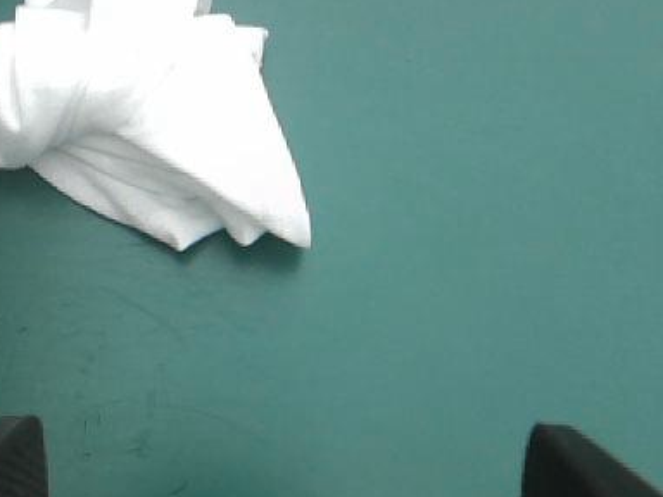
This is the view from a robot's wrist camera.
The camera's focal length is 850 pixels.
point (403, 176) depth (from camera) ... 15.4 inches
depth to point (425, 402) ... 14.3 inches
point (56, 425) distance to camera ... 13.3 inches
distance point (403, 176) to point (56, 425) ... 7.3 inches
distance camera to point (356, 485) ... 13.8 inches
